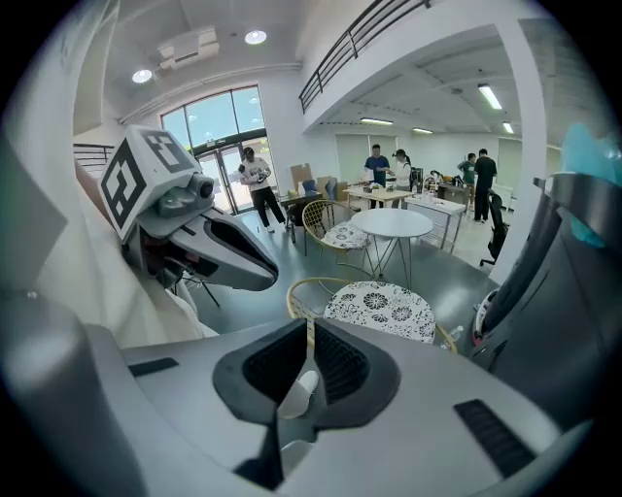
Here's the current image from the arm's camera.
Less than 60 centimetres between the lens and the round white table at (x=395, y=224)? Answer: No
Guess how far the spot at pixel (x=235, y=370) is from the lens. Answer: 4.5 centimetres
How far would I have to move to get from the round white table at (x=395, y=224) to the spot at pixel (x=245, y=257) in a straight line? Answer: 82.1 centimetres
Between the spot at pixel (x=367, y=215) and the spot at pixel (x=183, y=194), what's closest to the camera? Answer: The spot at pixel (x=183, y=194)
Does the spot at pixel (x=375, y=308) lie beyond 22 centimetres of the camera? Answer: Yes
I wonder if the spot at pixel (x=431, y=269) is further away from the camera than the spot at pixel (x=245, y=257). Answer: Yes
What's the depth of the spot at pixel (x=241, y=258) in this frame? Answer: 12.6 centimetres
